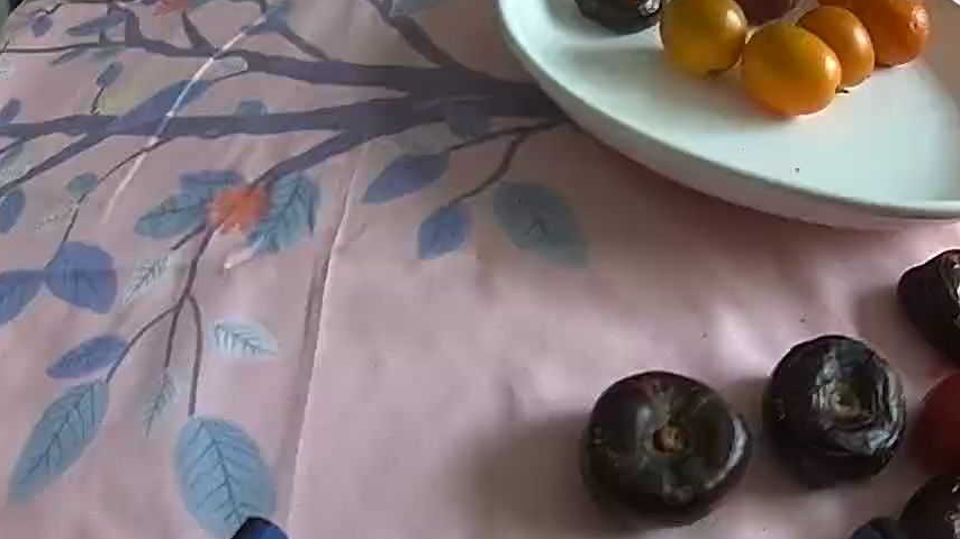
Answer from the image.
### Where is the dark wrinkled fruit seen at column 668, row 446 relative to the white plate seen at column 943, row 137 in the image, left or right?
left

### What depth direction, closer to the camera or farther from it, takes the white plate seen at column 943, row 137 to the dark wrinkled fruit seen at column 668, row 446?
closer

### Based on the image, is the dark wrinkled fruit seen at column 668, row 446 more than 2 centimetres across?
yep

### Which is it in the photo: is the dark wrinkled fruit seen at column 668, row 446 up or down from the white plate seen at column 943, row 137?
down

